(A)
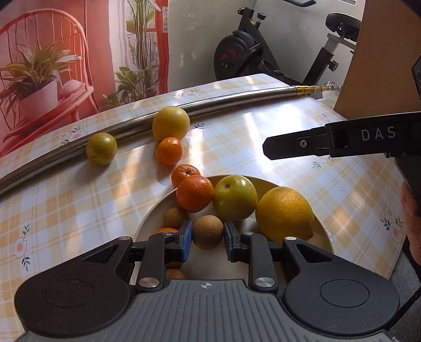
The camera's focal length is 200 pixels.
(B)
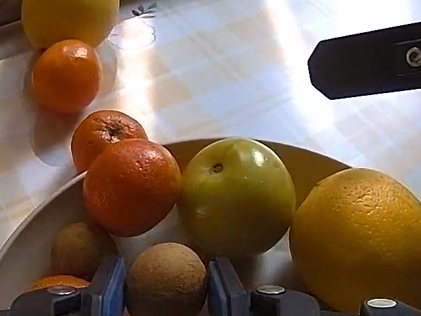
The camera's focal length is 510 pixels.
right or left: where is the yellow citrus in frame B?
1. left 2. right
2. right

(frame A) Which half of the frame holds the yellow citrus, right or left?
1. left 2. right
2. right

